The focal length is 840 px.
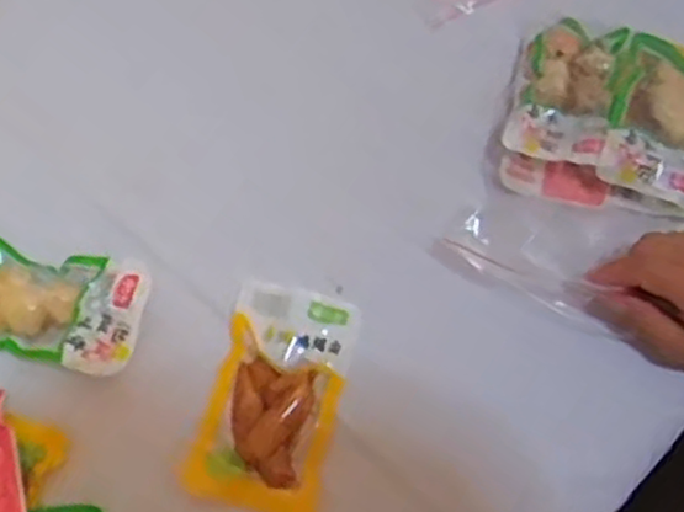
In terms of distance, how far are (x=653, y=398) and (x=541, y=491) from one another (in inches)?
3.83

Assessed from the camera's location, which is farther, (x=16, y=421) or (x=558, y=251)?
(x=558, y=251)

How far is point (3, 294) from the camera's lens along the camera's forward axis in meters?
0.541

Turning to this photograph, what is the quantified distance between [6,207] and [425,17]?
33.2cm

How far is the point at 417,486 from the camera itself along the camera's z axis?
1.681 feet

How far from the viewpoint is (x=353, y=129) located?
593 millimetres

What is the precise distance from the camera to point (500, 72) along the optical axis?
62.3 centimetres

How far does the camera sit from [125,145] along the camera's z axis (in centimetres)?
58.4

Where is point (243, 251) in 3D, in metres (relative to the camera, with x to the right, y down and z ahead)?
(-0.066, -0.003, 0.567)

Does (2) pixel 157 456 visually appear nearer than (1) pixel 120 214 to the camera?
Yes

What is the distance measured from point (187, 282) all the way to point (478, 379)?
20.1cm

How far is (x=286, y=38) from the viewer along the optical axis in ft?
1.990

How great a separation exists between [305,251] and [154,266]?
0.100m

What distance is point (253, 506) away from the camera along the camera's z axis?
1.635 ft

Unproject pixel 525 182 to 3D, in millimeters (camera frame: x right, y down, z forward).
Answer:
(128, -51, 582)

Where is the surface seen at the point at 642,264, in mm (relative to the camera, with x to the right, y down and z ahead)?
(181, 5, 498)

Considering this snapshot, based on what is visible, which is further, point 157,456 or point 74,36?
point 74,36

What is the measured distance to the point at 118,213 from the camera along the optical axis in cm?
57.8

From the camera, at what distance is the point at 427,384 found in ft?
1.772

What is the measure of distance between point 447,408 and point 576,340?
97mm

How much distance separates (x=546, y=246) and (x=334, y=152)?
0.526 feet
